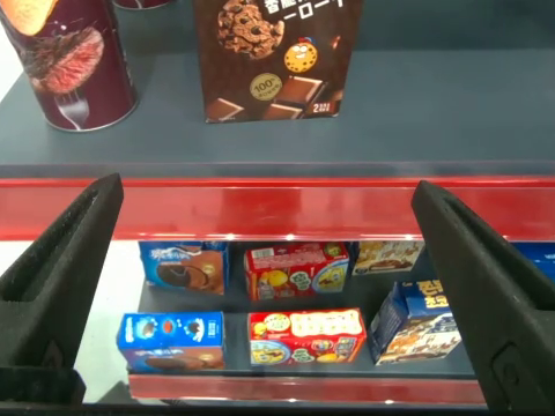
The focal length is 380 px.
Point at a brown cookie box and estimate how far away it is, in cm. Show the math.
Pixel: (249, 35)
Edge pixels: (200, 61), (349, 61)
Size in the image = 349 - 200 = 149 px
True size ≈ 8.4 cm
Distance = focal length · true size / size in the image = 380 · 8.4 / 149 = 21.4 cm
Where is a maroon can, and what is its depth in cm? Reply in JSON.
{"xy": [64, 34], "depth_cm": 19.6}
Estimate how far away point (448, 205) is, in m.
0.111
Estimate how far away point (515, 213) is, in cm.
21.2
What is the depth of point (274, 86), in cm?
22.4
